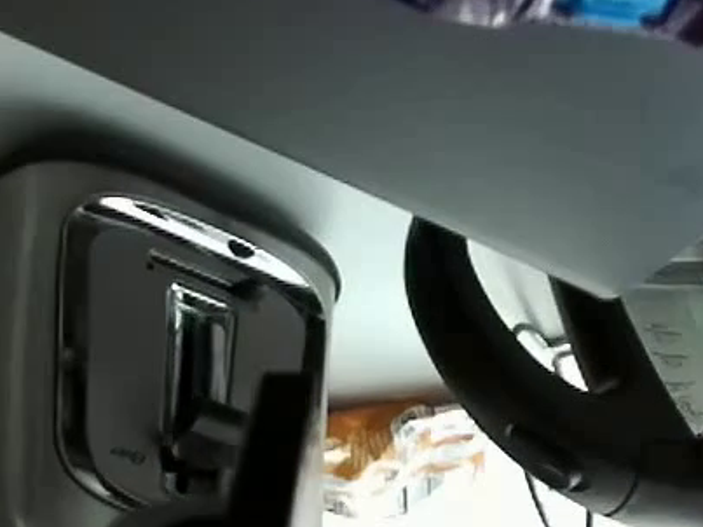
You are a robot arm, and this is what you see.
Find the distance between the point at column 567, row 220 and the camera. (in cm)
29 centimetres.

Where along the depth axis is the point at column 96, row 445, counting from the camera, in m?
0.48 metres.

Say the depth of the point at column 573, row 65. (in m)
0.25 metres.

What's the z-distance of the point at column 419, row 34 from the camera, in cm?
24 centimetres.

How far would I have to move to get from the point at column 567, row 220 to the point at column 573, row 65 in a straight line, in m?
0.05 metres.

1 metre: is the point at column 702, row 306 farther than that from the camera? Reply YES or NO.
NO.

